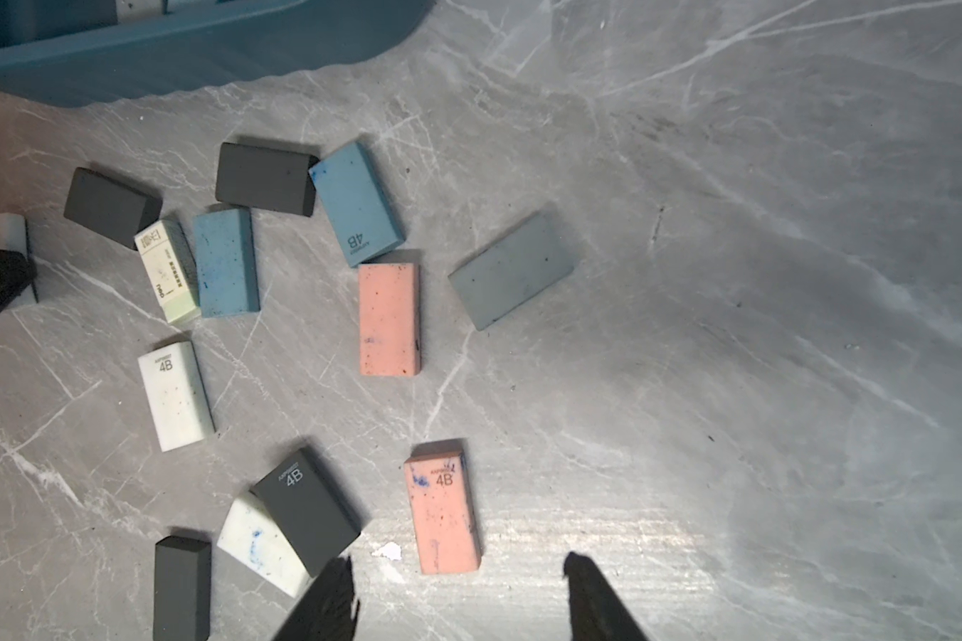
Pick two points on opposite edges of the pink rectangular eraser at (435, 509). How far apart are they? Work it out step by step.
Real span ≈ 2.6 cm
Edges: (413, 513), (472, 503)
Apparent span = √((472 - 413)² + (513 - 503)²) = 60 px
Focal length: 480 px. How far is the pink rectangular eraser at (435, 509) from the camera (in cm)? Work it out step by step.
Distance = focal length × real span / apparent span = 480 × 2.6 / 60 = 20.8 cm
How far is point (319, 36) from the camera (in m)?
0.173
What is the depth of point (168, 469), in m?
0.238
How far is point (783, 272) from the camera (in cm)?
17.7
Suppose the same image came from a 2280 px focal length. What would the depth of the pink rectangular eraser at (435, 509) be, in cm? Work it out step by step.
Distance = focal length × real span / apparent span = 2280 × 2.6 / 60 = 98.8 cm
